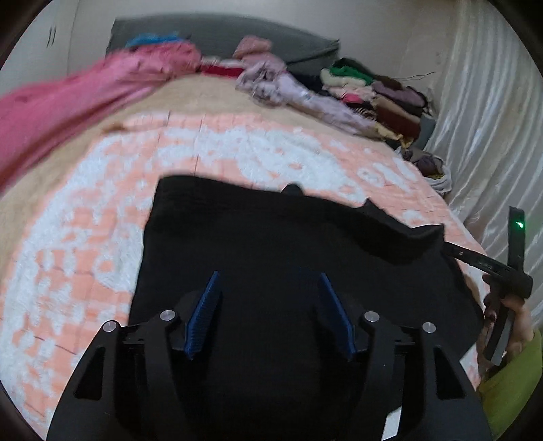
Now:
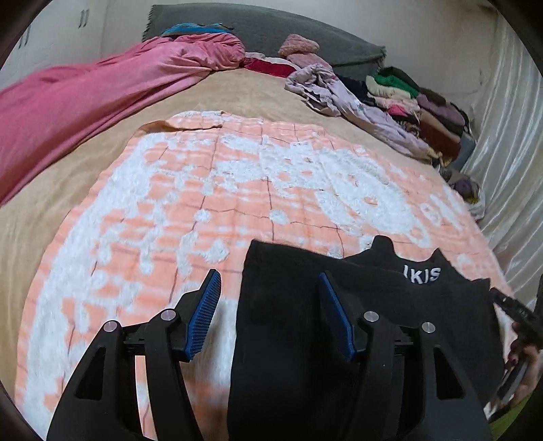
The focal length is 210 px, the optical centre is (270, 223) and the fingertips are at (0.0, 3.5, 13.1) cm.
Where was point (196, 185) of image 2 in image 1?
[140, 166]
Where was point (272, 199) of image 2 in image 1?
[197, 169]
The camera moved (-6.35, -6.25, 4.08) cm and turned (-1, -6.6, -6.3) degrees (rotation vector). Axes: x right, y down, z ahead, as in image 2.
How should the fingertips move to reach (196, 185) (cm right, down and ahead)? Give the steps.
Match in image 1: (140, 166)
Lens distortion: too large to triangulate
Depth by eye: about 23.3 cm
Right of the camera: about -8.7 cm
Down from the camera: about -4.4 cm
From the fingertips = (right, down, depth) - fingertips = (-8.7, -4.4, 23.3) - (0.0, 3.5, 13.1) = (-8.7, -7.9, 10.2) cm
Between the fingers? no
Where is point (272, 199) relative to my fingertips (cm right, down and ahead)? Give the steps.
Match in image 1: (197, 169)
Lens distortion: too large to triangulate
Depth by eye: about 24.6 cm
Right of the camera = (x - centre x) * depth / focal length = (272 - 270) * 24.6 / 210 = 0.2 cm
Down from the camera = (y - centre y) * depth / focal length = (199 - 223) * 24.6 / 210 = -2.8 cm
From the fingertips = (right, down, depth) - fingertips = (0.2, -2.8, 24.6) - (0.0, 3.5, 13.1) = (0.2, -6.3, 11.5) cm
Between the fingers? no
